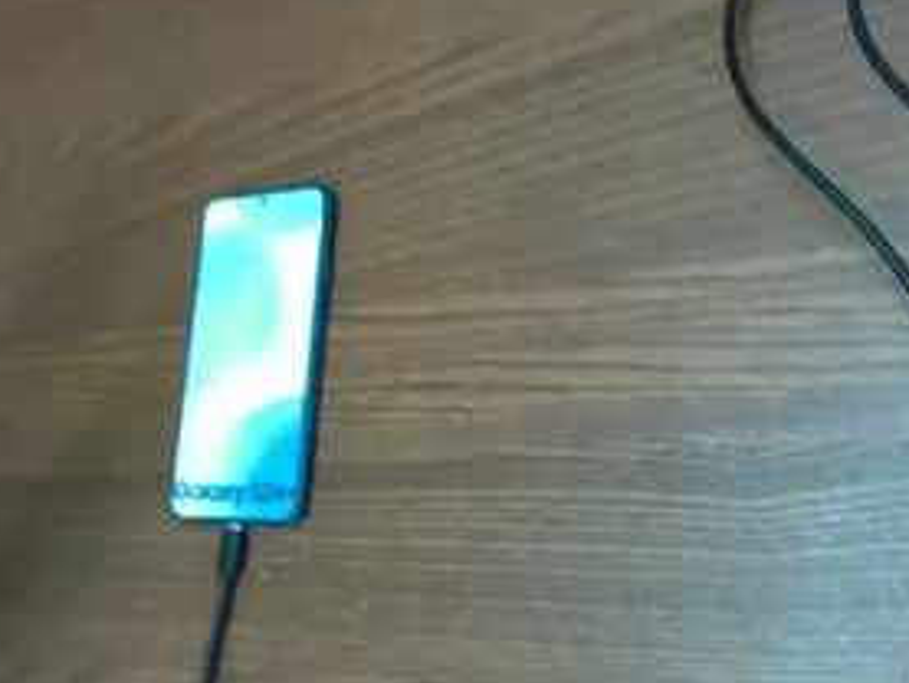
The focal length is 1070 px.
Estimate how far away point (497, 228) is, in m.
0.463
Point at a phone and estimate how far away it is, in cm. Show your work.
Position in the image: (267, 254)
Edge pixels: (238, 522), (269, 191)
Size in pixels = sqrt((269 - 238)**2 + (522 - 191)**2) = 332 px
Real size ~ 15.7 cm
Distance = focal length * real size / size in pixels = 1070 * 15.7 / 332 = 50.6 cm
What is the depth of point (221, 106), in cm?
54.9
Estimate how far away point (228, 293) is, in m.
0.512
